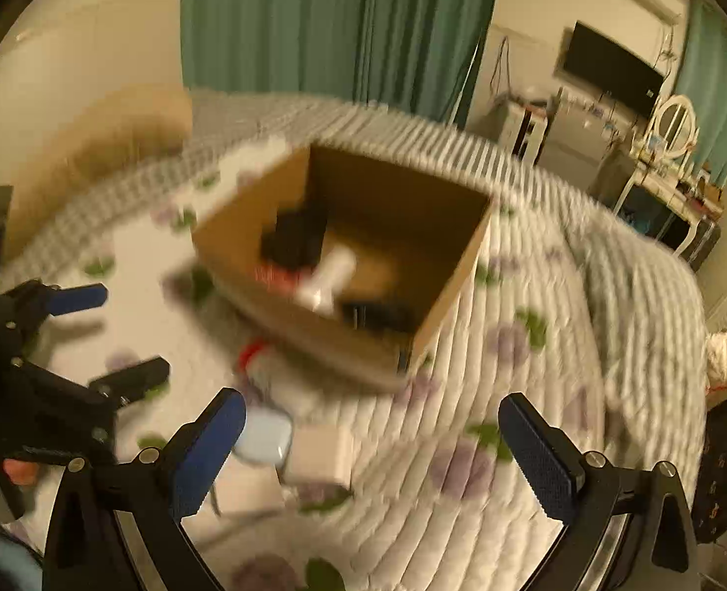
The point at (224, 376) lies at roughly 27 cm from the camera.
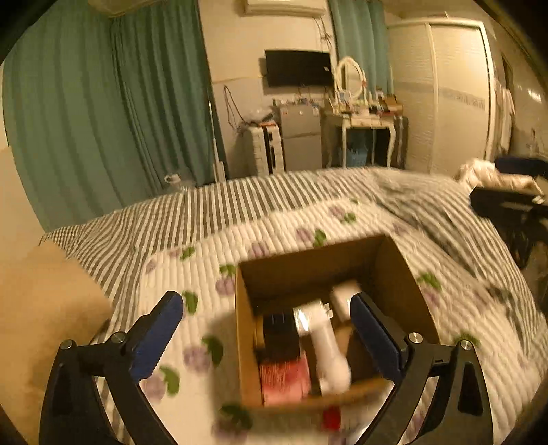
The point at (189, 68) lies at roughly 155 cm from the camera.
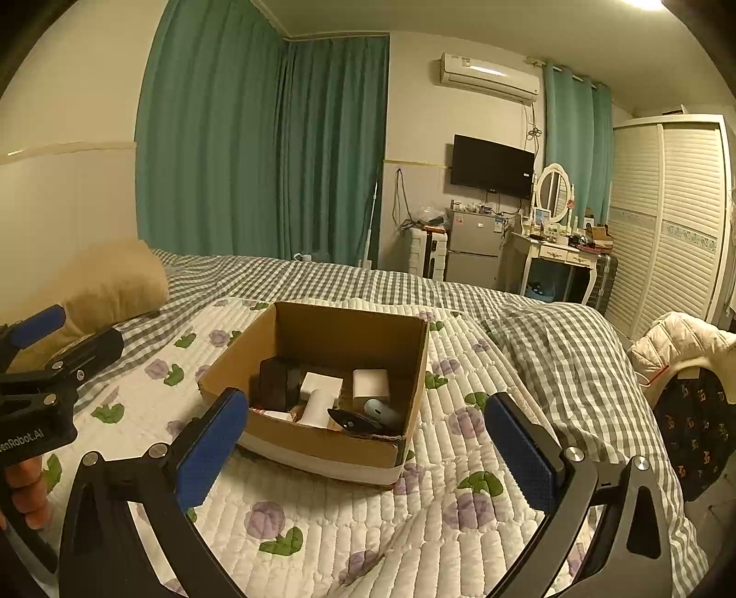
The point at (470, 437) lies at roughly 29 cm from the camera.
